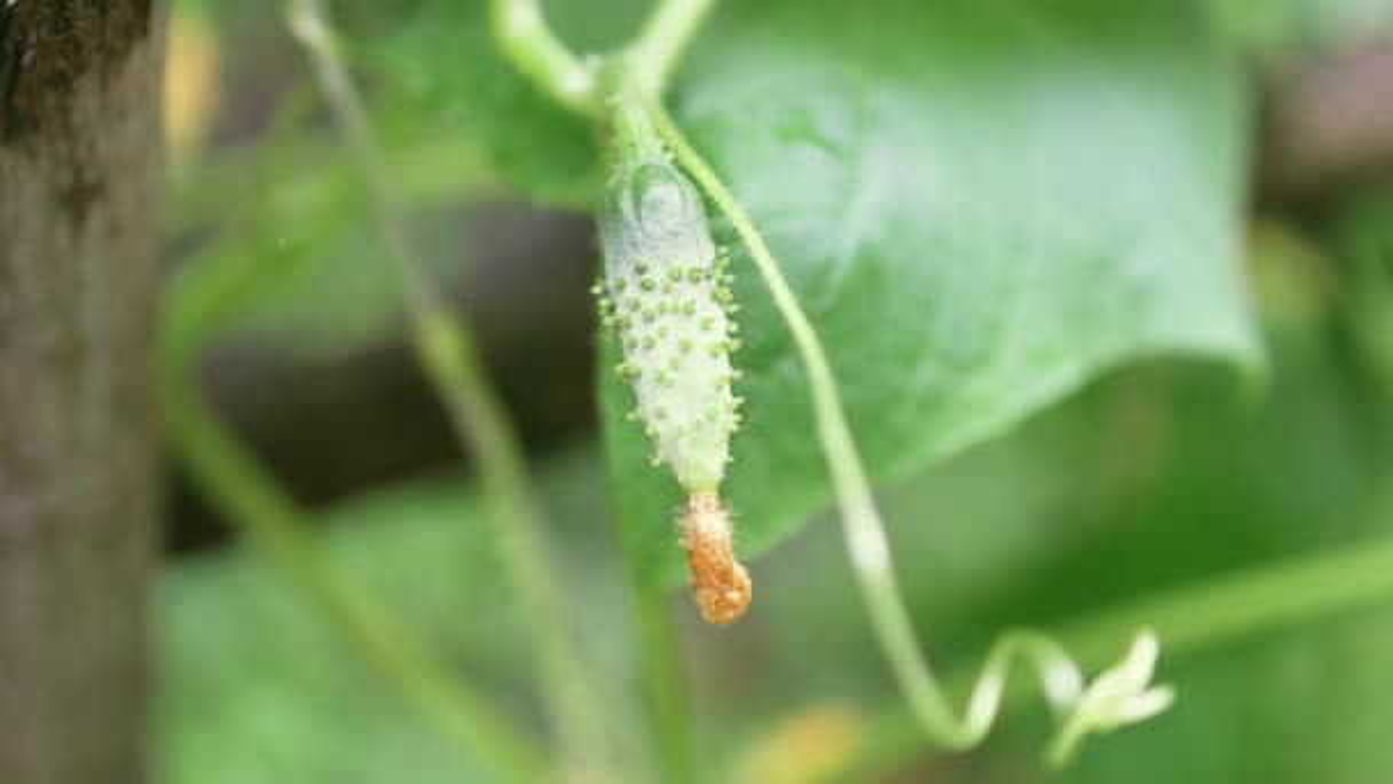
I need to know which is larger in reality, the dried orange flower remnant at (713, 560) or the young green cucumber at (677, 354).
young green cucumber
